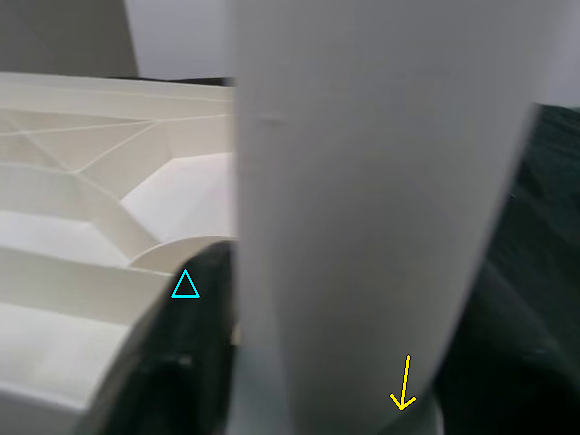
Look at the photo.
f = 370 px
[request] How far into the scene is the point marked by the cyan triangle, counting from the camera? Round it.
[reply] It's about 3 in away.
